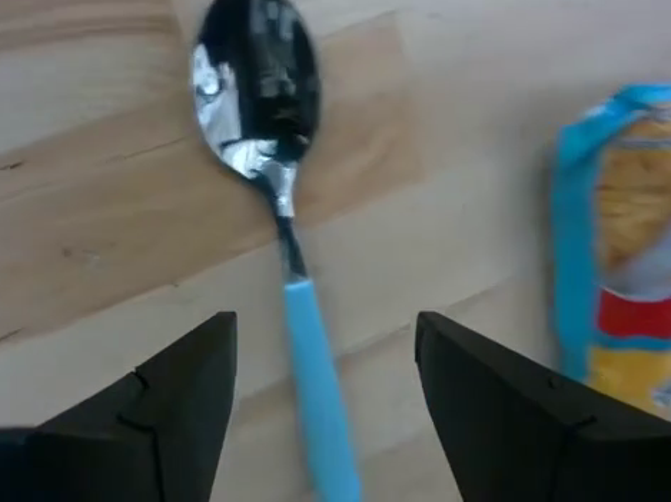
In screen terms, is the beef ramen packet near x=648, y=163 up or down from the spoon near x=253, y=79?
Answer:
down
Is the robot hand farther left than the spoon near x=253, y=79? True or false?
Answer:
false
When the beef ramen packet near x=648, y=163 is moved to the spoon near x=253, y=79, does it go right or left in the photo?
Answer:
left
